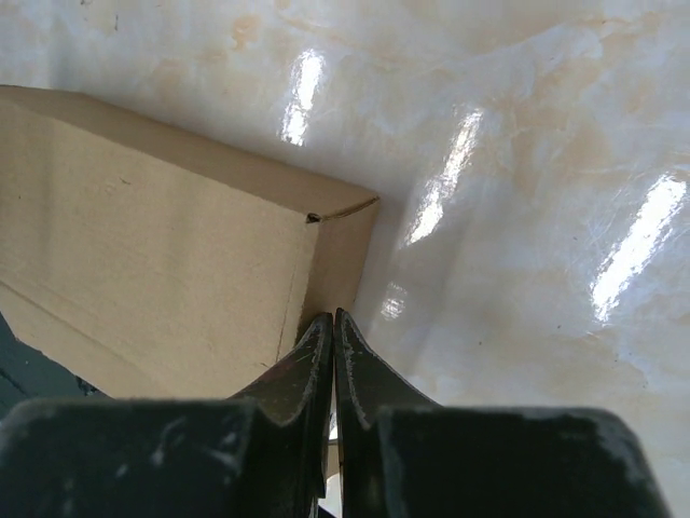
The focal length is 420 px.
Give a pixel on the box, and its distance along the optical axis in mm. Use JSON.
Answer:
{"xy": [141, 248], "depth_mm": 156}

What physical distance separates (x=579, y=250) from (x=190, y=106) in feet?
0.568

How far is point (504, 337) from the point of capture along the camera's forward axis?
6.34 inches

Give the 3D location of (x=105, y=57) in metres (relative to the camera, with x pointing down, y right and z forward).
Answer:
(-0.101, -0.119, 0.207)

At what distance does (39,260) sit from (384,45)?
173 mm

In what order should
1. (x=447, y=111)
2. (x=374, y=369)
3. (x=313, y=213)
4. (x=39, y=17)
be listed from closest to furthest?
(x=374, y=369)
(x=313, y=213)
(x=447, y=111)
(x=39, y=17)

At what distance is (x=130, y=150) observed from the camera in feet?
0.481

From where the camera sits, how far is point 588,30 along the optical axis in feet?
0.413

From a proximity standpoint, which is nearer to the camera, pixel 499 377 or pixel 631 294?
pixel 631 294

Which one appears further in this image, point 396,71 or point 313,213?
point 396,71

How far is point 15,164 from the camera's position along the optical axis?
0.578 feet

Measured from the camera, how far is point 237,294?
14.1 cm

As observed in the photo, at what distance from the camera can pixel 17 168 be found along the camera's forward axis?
0.176 m

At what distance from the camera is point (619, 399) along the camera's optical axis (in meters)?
0.150

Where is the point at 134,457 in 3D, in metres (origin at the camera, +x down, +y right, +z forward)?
(0.014, -0.016, 0.031)

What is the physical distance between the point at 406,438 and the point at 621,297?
14.0 centimetres

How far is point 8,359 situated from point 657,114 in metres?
0.418

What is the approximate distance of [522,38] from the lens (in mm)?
133
